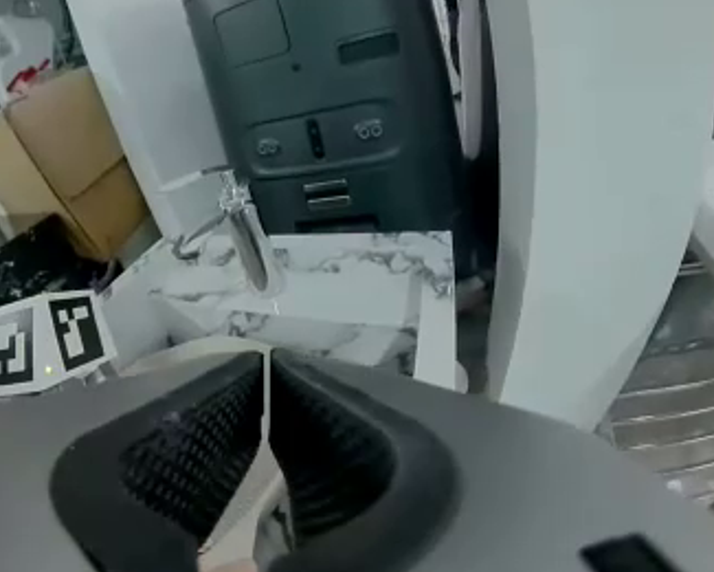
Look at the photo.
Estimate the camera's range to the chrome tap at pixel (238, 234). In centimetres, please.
about 36.0 centimetres
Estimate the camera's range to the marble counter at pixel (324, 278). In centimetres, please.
about 43.5 centimetres
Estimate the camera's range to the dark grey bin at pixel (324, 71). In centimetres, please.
about 55.8 centimetres
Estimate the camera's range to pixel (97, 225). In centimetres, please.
about 67.7 centimetres
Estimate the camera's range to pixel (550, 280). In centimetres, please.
about 42.0 centimetres
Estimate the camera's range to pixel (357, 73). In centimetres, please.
about 55.9 centimetres
